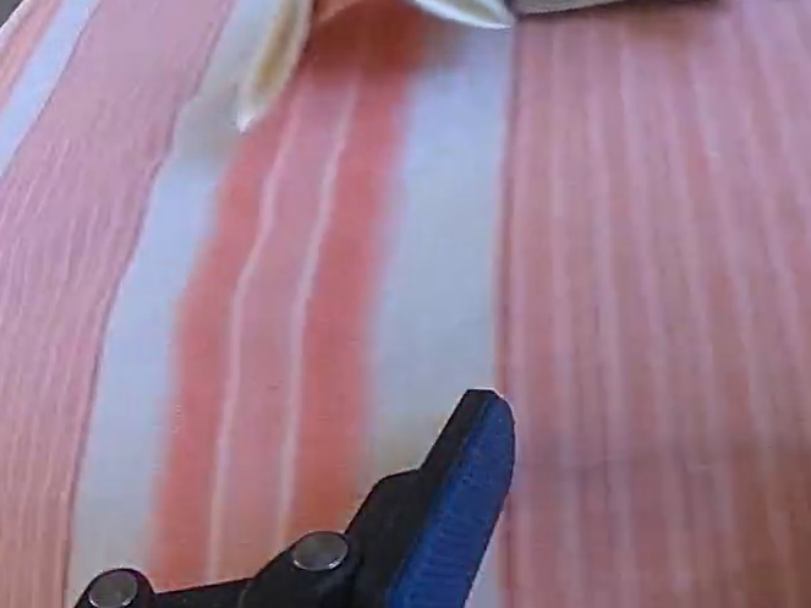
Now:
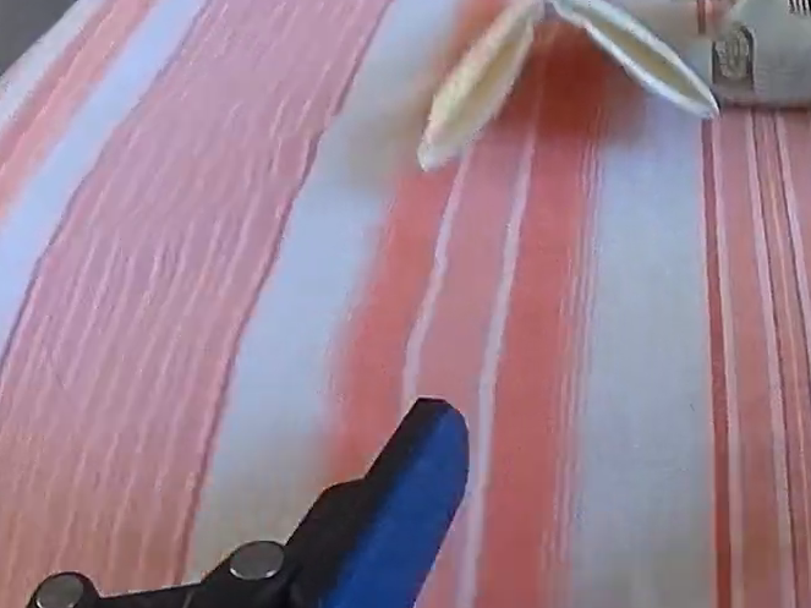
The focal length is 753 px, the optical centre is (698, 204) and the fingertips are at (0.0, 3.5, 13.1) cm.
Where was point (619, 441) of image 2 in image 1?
[409, 370]
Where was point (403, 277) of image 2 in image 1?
[234, 238]
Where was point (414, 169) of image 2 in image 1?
[240, 133]
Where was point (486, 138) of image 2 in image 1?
[307, 91]
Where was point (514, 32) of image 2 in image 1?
out of view
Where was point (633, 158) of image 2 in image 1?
[446, 85]
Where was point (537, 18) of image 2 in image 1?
out of view
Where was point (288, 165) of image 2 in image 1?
[150, 150]
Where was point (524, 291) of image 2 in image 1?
[336, 234]
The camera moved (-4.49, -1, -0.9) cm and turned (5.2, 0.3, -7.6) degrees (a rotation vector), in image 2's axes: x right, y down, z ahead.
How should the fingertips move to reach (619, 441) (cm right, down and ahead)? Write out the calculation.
In image 1: (409, 370)
Lens distortion: large, but it has little effect on this depth
Corrected for the turn = (409, 370) rotated by (-5.2, -0.3, 7.6) degrees = (373, 402)
Disparity in x = 373 - 619 = -246 px
Pixels from centre = 373 - 698 = -325 px
Depth = (focal length · move right - pixels from centre · move ahead) / disparity = (753 · (-4.49) - (-325) · (-0.9)) / (-246) = (-3380.97 - 292.5) / (-246) = -3673.47 / (-246) = 14.9 cm
Right of the camera ≈ -1.6 cm
Down from the camera ≈ 4.9 cm
Offset = (right, down, depth) - fingertips = (-1.6, 4.9, 14.9) - (0.0, 3.5, 13.1) = (-1.6, 1.4, 1.8) cm
Between the fingers? no
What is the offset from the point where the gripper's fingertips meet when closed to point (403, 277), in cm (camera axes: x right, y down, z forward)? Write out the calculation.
In image 1: (234, 238)
Lens distortion: too large to triangulate
Depth ≈ 16.4 cm
Right of the camera ≈ -6.8 cm
Down from the camera ≈ 1.7 cm
Offset = (right, down, depth) - fingertips = (-6.8, 1.7, 16.4) - (0.0, 3.5, 13.1) = (-6.8, -1.8, 3.3) cm
Between the fingers? no
